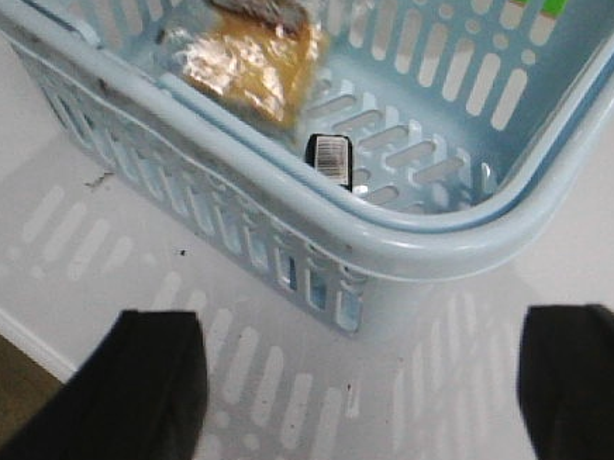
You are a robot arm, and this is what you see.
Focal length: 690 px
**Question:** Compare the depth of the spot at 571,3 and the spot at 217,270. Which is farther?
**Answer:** spot at 217,270

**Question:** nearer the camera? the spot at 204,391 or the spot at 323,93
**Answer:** spot at 204,391

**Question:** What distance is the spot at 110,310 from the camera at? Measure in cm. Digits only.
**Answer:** 40.9

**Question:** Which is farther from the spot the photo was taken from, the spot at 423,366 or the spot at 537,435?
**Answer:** spot at 423,366

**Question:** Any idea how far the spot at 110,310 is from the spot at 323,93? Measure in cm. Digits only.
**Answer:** 19.9

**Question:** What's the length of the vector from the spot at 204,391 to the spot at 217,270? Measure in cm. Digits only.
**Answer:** 30.8

